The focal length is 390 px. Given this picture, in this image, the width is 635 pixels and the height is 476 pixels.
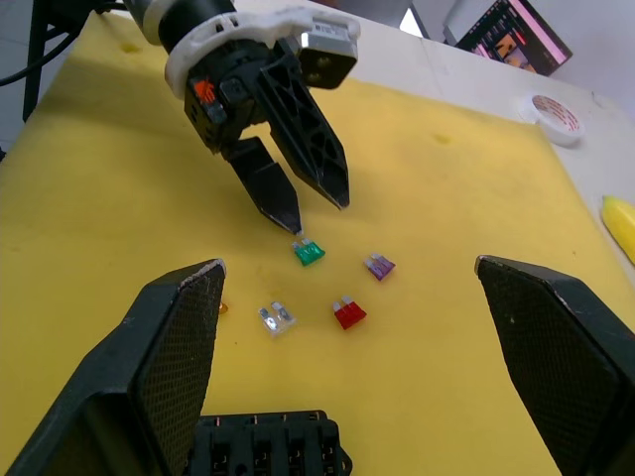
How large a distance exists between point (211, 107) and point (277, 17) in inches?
2.47

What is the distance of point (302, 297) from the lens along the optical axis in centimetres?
25.1

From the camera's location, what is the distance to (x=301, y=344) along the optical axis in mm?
231

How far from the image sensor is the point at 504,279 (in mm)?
90

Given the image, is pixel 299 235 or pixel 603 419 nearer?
pixel 603 419

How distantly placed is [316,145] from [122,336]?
0.155 meters

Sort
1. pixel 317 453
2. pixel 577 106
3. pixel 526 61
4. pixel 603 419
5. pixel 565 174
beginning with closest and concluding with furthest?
pixel 603 419 < pixel 317 453 < pixel 565 174 < pixel 577 106 < pixel 526 61

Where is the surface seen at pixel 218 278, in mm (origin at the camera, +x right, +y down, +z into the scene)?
(-25, 11, 100)

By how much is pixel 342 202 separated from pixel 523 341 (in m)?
0.133

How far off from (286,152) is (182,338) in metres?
0.148

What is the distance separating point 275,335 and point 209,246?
0.071 m

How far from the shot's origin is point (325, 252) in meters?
0.279

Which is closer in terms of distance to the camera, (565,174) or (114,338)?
(114,338)

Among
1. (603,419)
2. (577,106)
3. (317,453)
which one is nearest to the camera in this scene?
(603,419)

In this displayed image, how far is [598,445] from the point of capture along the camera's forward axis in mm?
62

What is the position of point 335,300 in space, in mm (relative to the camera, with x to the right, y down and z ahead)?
(12, 44, 258)

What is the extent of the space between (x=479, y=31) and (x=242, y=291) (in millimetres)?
1118

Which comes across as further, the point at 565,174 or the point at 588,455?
the point at 565,174

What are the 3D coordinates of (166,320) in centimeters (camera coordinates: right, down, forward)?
(-2.6, 1.5, 6.7)

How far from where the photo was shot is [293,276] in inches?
10.15

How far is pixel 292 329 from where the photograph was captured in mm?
235

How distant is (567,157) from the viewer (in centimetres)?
50.9

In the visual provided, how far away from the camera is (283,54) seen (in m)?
0.203
